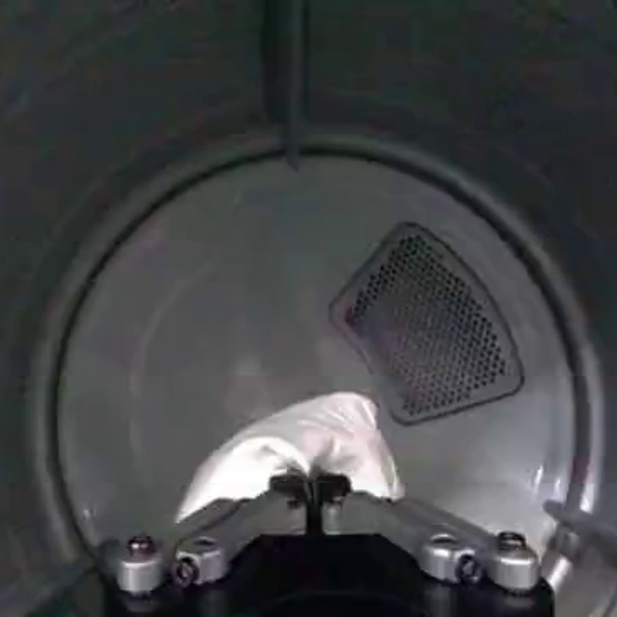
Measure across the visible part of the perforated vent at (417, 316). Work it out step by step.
True span ≈ 22.1 cm
Opposite edges: (376, 249), (472, 405)
Span in the image = √((472 - 376)² + (405 - 249)²) = 183 px
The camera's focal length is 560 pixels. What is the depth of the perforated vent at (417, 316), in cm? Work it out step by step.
Distance = focal length · true span / span in the image = 560 · 22.1 / 183 = 67.6 cm
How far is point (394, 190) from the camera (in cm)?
69.0
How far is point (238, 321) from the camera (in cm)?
70.5
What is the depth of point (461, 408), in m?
0.658
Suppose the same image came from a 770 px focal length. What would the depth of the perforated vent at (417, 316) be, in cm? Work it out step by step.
Distance = focal length · true span / span in the image = 770 · 22.1 / 183 = 93.0 cm
